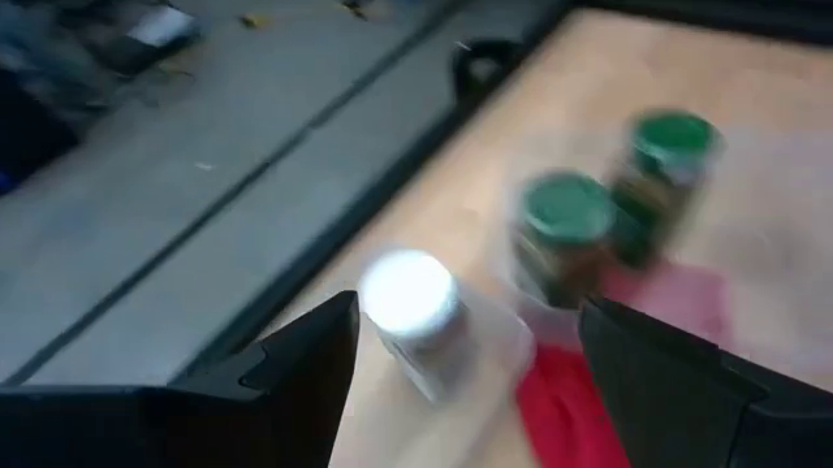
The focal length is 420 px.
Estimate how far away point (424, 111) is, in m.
1.848
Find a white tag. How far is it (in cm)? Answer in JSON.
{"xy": [165, 21], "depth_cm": 260.0}
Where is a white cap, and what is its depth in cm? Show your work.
Position in the image: (406, 284)
Endpoints: (375, 261), (443, 328)
Apparent size = √((443 - 375)² + (328 - 261)²) = 95 px
Real size ≈ 5.1 cm
Distance = focal length × real size / apparent size = 420 × 5.1 / 95 = 22.5 cm
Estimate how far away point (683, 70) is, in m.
0.439
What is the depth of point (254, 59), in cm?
242.5
